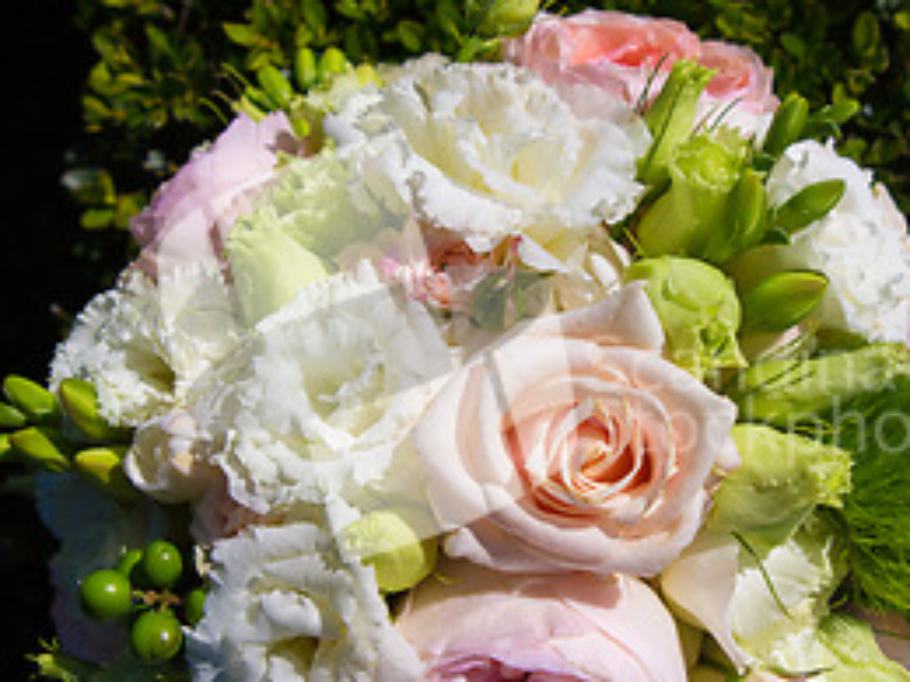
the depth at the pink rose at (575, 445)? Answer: Looks like 38.9 centimeters.
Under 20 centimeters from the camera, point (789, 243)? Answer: no
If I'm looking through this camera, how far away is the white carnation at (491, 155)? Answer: Estimated at 41.2 centimeters.
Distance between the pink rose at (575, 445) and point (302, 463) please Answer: Around 5.8 centimeters, point to point.
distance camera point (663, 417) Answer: That's 38.9 centimeters.
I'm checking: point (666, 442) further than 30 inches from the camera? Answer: no
